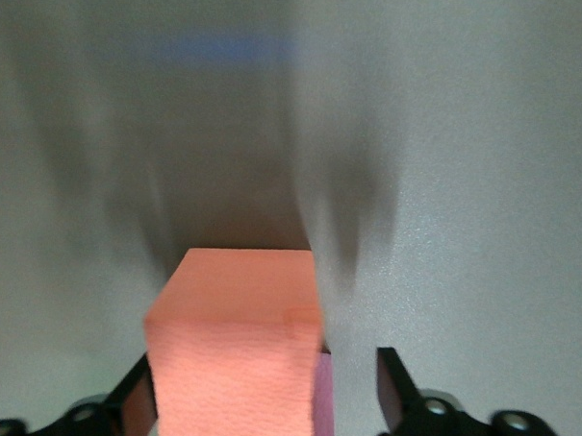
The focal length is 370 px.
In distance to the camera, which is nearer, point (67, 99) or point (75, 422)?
point (75, 422)

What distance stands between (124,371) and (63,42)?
170 millimetres

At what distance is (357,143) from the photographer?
164 mm

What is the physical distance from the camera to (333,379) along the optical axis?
20.3 centimetres

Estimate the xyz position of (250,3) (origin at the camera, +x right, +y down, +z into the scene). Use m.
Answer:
(-0.016, -0.087, 0.150)

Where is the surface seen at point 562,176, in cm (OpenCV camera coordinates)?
(12.1, -1.9, 16.3)

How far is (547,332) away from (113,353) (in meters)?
0.232

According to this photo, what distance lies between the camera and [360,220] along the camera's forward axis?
0.573 feet

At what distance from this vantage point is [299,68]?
0.513 feet

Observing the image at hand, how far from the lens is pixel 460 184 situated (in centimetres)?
16.7

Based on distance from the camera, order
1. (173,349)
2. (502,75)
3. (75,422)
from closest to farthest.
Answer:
1. (75,422)
2. (173,349)
3. (502,75)

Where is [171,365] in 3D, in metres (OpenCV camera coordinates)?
(-0.042, 0.052, 0.131)

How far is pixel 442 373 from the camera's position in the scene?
0.647 feet

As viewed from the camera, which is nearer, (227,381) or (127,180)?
(227,381)

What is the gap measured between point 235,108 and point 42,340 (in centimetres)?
16.9

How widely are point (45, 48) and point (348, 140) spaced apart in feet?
0.448

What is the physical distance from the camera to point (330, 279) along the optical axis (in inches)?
7.28

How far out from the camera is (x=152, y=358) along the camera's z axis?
0.429ft

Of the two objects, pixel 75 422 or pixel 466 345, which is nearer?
pixel 75 422

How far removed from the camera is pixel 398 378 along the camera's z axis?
4.83 inches

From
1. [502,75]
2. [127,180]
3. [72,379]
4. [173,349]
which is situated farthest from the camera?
[72,379]

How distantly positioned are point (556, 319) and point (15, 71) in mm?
281

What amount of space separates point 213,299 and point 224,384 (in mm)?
30
